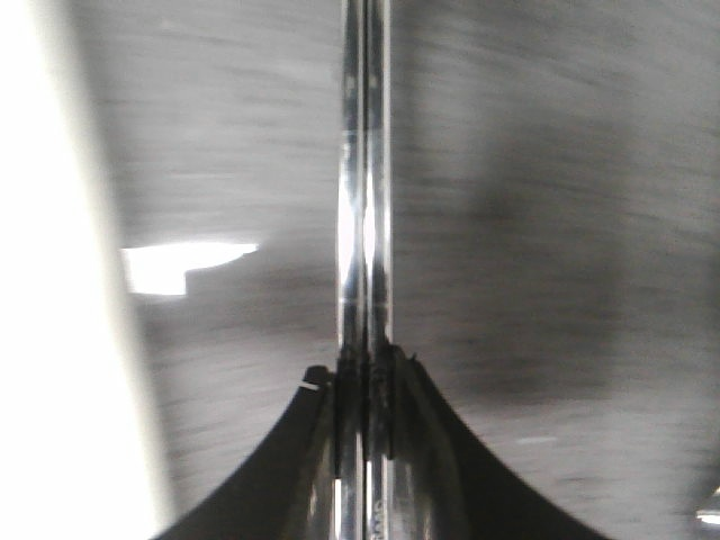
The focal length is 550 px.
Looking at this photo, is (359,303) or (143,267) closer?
(359,303)

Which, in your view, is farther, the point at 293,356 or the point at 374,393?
the point at 293,356

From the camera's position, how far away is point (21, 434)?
0.150m

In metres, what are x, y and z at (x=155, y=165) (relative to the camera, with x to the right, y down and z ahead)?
(-0.049, -0.022, 0.135)

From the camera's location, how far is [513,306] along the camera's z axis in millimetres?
144

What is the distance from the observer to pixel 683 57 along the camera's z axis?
0.130 m

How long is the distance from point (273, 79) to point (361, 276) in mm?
54

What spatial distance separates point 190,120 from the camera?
0.435 feet

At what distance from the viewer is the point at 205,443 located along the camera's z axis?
15.3 cm

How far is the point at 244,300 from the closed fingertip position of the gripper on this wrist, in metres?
0.047

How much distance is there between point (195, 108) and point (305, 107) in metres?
0.026

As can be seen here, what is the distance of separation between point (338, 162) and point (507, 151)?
4.1cm

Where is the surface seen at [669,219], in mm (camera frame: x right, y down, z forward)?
(78, -9, 139)

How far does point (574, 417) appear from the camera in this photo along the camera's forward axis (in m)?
0.151

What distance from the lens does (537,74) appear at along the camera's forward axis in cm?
13.1

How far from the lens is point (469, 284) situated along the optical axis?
14.3 cm

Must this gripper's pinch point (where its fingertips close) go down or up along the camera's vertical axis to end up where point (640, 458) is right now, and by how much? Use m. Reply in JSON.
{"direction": "down", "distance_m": 0.024}

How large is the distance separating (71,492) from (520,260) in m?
0.137

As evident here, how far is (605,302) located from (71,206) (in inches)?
5.34

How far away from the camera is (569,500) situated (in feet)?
0.516

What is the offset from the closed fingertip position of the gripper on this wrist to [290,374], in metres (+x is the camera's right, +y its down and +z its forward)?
(-0.021, -0.001, 0.032)

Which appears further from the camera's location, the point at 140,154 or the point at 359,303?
the point at 140,154

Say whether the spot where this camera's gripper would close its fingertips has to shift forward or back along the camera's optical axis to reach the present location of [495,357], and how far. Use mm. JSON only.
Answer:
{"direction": "forward", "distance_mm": 30}

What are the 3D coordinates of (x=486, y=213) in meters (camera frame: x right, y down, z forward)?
(0.032, -0.011, 0.138)

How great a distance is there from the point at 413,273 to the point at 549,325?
0.126ft
